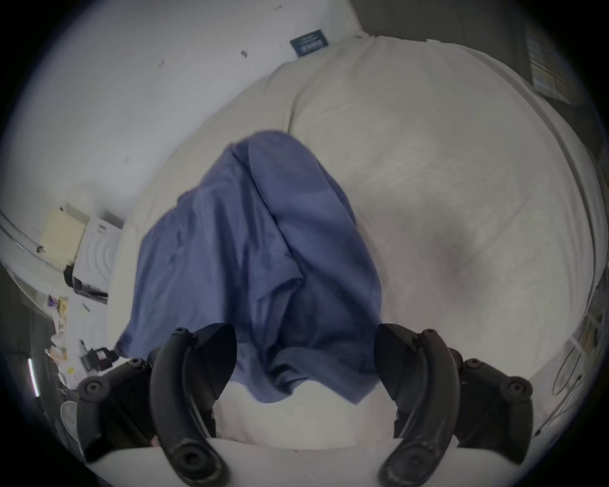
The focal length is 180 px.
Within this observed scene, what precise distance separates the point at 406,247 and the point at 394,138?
120 millimetres

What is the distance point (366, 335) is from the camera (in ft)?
0.343

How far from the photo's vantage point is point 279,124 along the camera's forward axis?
0.256 meters

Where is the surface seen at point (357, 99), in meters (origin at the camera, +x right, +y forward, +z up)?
(0.077, 0.200, 0.210)

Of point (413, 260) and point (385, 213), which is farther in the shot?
point (385, 213)

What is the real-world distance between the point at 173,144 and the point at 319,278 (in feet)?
4.022

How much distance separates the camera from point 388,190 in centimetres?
14.3

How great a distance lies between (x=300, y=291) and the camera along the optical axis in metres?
0.129

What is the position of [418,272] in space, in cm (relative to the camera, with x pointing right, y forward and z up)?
(8.3, 11.4, -2.1)

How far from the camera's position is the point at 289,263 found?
135 mm

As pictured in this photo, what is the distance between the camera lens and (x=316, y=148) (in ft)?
0.648

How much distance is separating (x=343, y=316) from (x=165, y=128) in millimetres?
1247

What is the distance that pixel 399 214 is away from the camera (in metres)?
0.133

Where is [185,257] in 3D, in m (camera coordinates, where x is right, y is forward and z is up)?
(-0.174, 0.227, -0.020)

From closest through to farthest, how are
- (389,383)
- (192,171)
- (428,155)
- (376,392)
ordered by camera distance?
(389,383) < (376,392) < (428,155) < (192,171)

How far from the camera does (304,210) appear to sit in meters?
0.139

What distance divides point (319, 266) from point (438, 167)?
14.0cm

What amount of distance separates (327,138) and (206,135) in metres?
0.552

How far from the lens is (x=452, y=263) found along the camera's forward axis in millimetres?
103

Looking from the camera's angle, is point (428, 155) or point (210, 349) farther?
point (428, 155)

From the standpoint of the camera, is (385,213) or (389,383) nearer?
(389,383)

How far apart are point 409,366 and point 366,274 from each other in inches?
2.66

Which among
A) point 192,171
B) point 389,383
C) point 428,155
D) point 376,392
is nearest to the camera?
point 389,383
